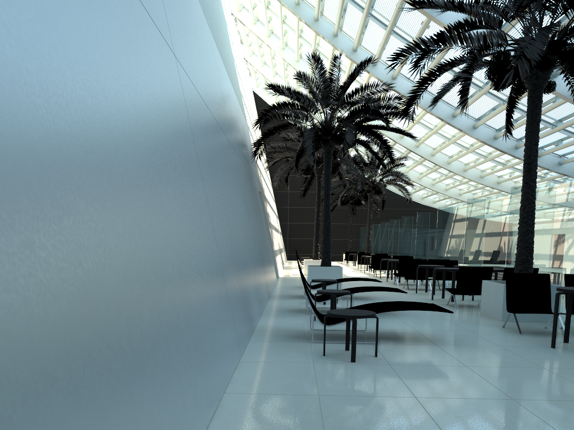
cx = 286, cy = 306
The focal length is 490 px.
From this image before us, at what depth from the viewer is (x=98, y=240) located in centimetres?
213

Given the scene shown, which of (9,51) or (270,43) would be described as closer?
(9,51)

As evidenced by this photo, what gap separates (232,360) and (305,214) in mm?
34849

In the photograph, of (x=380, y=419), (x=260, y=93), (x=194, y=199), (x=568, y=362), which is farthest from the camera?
(x=260, y=93)

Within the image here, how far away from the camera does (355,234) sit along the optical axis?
1533 inches

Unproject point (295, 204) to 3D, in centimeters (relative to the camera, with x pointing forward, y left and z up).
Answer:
(3872, -64, 807)

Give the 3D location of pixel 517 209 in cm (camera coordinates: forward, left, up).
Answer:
(1107, -523, 219)

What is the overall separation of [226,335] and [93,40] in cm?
284

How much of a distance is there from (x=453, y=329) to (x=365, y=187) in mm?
21050

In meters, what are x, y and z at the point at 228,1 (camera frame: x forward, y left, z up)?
(24.00, 2.88, 14.94)

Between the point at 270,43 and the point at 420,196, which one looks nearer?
the point at 270,43

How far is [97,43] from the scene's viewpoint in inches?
105

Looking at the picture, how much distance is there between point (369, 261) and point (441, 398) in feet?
67.3

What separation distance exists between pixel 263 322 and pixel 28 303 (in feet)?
21.3

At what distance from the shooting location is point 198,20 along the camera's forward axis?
812 cm

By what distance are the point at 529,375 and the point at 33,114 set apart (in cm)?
482

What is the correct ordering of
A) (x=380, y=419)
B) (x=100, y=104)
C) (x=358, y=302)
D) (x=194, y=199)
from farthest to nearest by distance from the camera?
(x=358, y=302) > (x=194, y=199) > (x=380, y=419) > (x=100, y=104)

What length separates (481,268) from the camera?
1008cm

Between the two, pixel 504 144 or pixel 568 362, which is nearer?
pixel 568 362

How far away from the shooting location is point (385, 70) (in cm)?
1957

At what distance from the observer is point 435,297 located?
1237 centimetres

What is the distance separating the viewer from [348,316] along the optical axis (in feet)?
17.4

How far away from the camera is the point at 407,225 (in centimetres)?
2234
